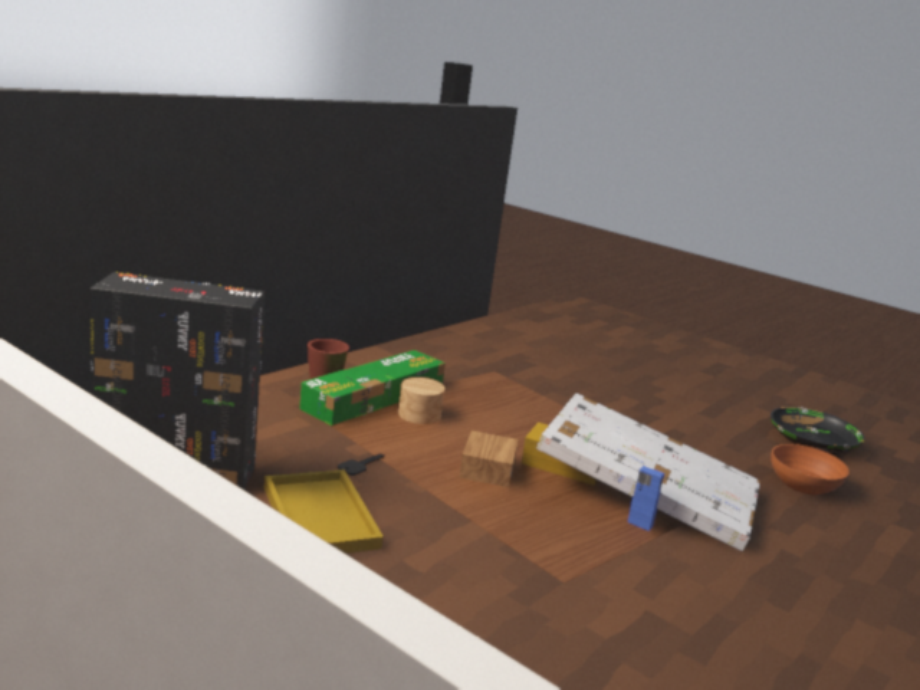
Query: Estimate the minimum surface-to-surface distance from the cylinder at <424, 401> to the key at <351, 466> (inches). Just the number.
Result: 4
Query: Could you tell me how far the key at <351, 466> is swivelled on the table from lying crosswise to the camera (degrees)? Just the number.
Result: 50
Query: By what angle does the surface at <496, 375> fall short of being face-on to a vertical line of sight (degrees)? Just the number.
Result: 0
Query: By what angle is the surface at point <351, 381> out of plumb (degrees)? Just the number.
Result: 90
